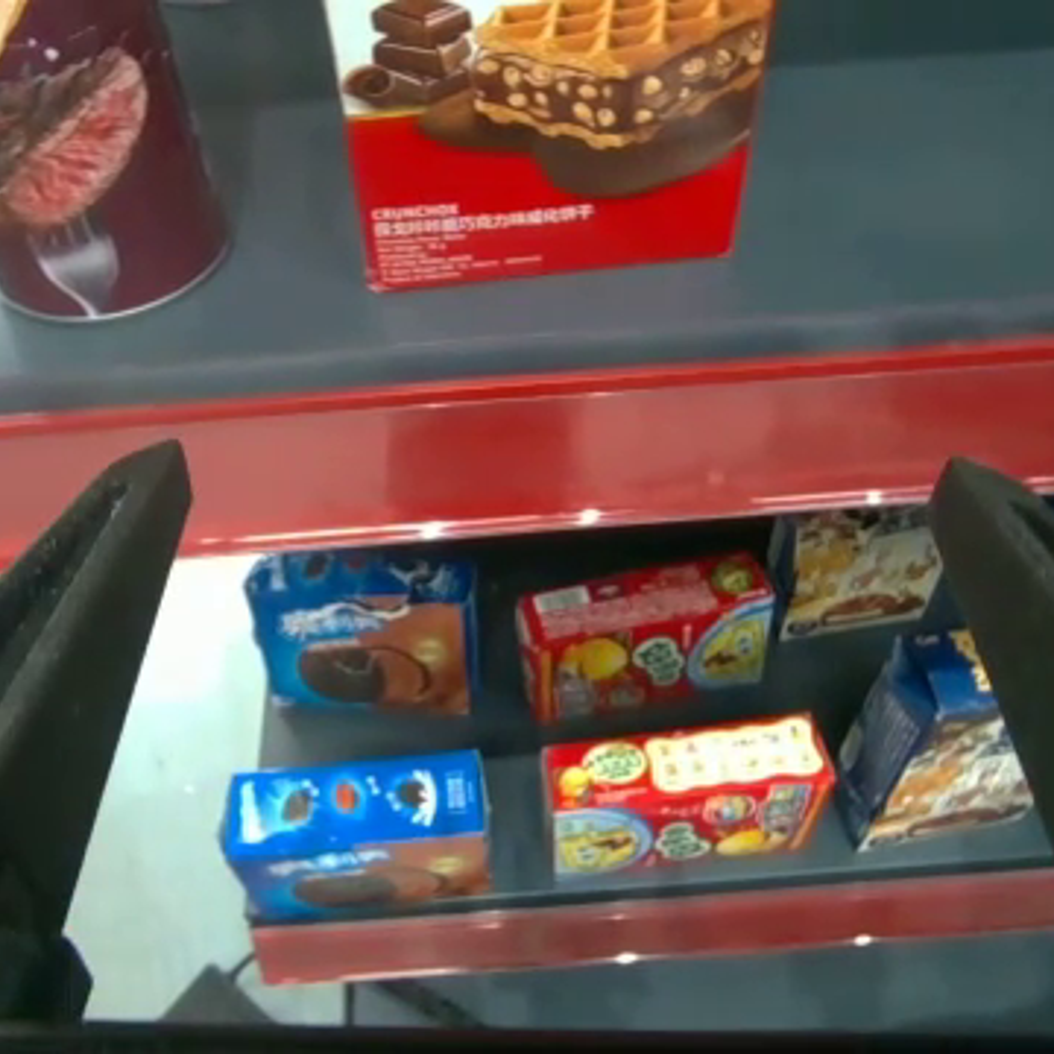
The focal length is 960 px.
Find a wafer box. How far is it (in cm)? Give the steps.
Location: (551, 115)
Opposite edges: (349, 144), (748, 144)
Size in pixels = 748 − 349 = 399 px
Real size ≈ 9.5 cm
Depth = focal length × real size / size in pixels = 960 × 9.5 / 399 = 22.9 cm
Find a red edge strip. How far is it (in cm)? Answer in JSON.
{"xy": [961, 906], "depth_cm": 54.7}
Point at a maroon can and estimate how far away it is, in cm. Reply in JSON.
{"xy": [45, 86], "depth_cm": 20.7}
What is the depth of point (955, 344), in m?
0.235
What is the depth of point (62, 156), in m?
0.220
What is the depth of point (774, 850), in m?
0.542
